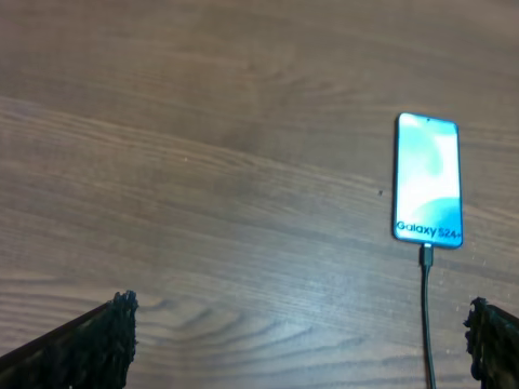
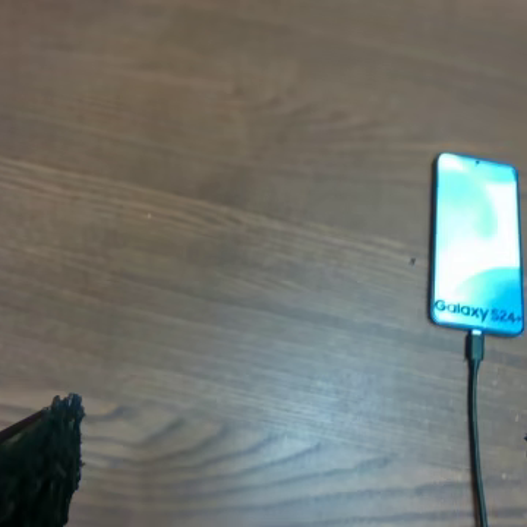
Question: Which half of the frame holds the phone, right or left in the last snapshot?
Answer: Right

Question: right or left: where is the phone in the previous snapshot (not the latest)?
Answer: Right

